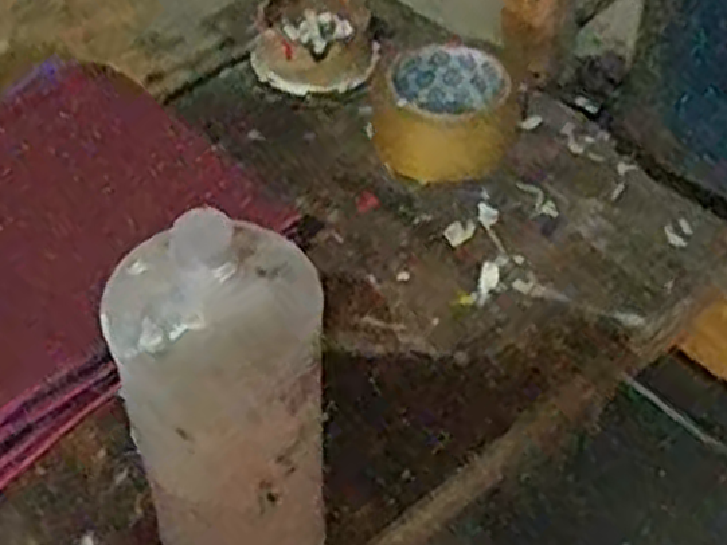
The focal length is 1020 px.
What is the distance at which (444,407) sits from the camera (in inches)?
23.56

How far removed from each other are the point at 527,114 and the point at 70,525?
43.2 cm

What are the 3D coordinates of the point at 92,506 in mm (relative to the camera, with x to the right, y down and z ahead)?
(-148, 128, 543)

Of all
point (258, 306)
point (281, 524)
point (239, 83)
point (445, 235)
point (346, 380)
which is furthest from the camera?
point (239, 83)

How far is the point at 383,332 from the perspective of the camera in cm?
62.9

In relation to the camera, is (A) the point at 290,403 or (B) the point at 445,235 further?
(B) the point at 445,235

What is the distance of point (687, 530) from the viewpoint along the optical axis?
23.48 inches

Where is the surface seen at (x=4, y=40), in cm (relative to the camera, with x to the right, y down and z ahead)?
(-29.8, -19.3, 83.5)

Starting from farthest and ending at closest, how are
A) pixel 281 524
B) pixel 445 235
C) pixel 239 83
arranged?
pixel 239 83 → pixel 445 235 → pixel 281 524

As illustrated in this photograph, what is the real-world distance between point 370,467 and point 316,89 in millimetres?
312

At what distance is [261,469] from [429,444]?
194mm

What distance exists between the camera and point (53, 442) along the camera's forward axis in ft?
1.839

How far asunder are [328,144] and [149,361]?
39.5 centimetres

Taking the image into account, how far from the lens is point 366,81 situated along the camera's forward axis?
0.754 metres

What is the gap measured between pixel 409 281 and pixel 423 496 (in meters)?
0.154

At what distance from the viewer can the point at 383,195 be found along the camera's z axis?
70.3 centimetres

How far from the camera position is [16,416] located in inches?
21.21

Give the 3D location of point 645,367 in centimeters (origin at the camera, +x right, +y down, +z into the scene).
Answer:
(16.9, 5.8, 63.7)

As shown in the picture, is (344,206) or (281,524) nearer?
(281,524)

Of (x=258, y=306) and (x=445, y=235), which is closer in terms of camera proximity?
(x=258, y=306)

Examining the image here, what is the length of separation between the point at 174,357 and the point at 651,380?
14.55 inches

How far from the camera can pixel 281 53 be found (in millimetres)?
768

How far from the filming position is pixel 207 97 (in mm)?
782
